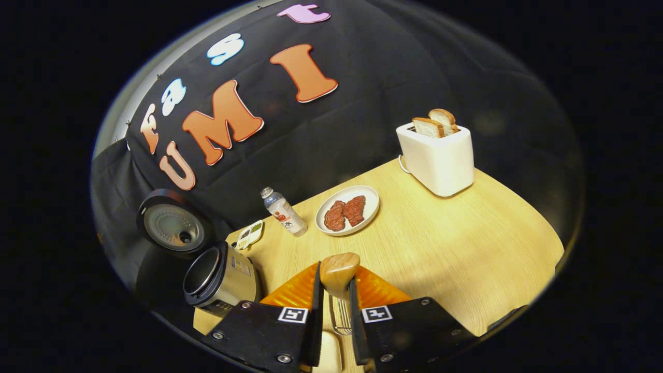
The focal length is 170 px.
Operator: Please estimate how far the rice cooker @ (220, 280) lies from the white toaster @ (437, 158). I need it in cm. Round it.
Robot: It's about 53cm.
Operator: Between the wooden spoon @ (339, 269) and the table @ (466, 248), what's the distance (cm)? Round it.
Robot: Just about 24cm.
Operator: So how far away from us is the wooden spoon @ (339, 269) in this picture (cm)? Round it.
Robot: Roughly 10cm.
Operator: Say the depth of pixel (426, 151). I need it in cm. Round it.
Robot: 29cm or so.
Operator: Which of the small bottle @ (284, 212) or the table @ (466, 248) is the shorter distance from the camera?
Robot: It's the table.
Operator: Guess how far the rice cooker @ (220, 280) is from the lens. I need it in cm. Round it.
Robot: Looks like 24cm.
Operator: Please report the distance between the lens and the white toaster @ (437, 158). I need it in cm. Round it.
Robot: It's 27cm away.
